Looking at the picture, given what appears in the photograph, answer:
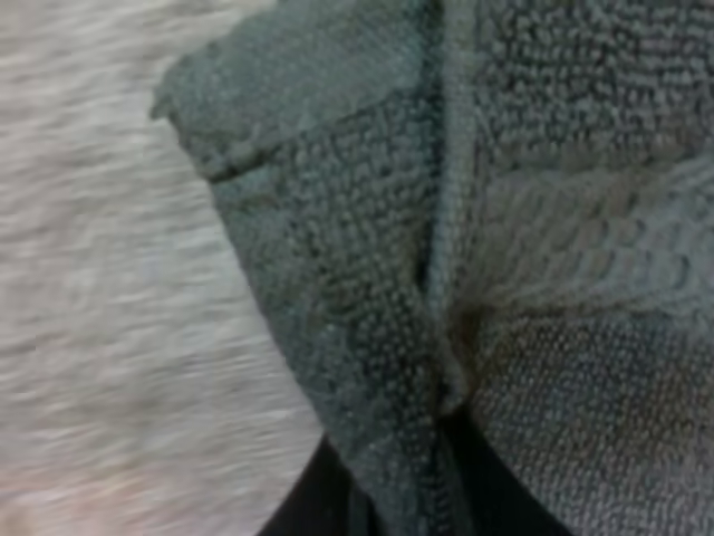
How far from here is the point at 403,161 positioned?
9.6 cm

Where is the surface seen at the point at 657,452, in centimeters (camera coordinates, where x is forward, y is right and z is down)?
(12.3, 5.1, 3.1)

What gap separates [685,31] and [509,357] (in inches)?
2.24

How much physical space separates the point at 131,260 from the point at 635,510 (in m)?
0.098

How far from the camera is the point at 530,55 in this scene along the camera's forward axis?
0.099 meters

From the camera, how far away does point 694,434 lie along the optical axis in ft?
0.399

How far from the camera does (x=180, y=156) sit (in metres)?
0.099

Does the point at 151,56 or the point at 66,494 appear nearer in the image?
the point at 151,56

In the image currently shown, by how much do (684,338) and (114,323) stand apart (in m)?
0.094

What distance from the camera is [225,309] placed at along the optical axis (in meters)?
0.107

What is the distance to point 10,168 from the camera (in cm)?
9.7

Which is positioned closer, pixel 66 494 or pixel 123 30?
pixel 123 30

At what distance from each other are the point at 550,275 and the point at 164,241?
0.061 m

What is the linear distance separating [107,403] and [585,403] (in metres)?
0.080

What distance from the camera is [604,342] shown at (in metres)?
0.116

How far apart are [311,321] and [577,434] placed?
5.8 cm

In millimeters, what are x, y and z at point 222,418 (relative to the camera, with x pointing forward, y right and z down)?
(113, -25, 23)

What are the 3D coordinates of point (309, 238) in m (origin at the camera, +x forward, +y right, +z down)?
(0.092, -0.008, -0.006)

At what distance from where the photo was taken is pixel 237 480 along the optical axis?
0.117m

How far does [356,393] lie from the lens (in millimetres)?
93
